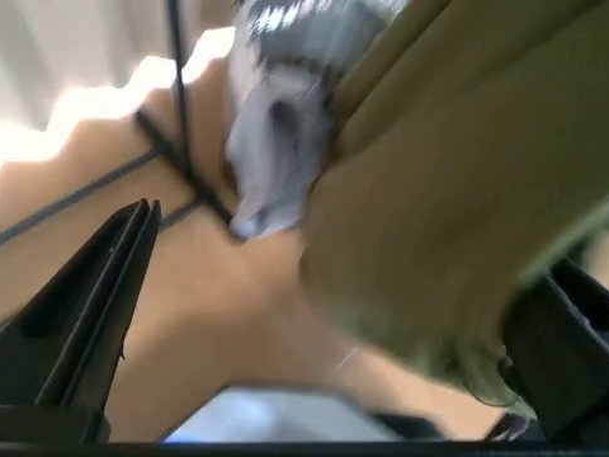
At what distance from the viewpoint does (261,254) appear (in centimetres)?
84.0

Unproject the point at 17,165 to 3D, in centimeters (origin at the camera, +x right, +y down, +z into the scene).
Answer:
(-59.4, -13.0, 81.0)

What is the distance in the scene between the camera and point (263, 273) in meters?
0.824

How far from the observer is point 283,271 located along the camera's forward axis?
836 millimetres

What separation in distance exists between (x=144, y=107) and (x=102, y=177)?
0.194 m

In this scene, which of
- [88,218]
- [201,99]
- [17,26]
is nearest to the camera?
[17,26]

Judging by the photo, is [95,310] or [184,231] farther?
[184,231]

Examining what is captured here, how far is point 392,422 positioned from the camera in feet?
1.675

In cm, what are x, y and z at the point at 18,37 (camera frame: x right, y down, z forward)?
(-50.4, -33.7, 68.9)

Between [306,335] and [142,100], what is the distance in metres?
0.638

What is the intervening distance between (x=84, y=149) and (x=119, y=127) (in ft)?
0.297

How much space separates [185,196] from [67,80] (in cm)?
34.0

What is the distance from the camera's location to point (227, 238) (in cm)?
84.1

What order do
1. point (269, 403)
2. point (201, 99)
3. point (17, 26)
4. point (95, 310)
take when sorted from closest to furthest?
point (95, 310) < point (269, 403) < point (17, 26) < point (201, 99)

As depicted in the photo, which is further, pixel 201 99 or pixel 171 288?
pixel 201 99

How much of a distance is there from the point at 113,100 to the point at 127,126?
0.070m

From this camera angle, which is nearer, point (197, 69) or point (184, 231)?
point (184, 231)

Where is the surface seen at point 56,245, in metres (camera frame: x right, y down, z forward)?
(-0.483, 0.033, 0.768)

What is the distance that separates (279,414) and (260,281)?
1.228 ft

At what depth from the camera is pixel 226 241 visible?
83.4 centimetres

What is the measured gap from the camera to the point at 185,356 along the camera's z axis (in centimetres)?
72.9

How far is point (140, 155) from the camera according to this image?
2.878 feet

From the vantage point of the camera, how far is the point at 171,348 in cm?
73.0
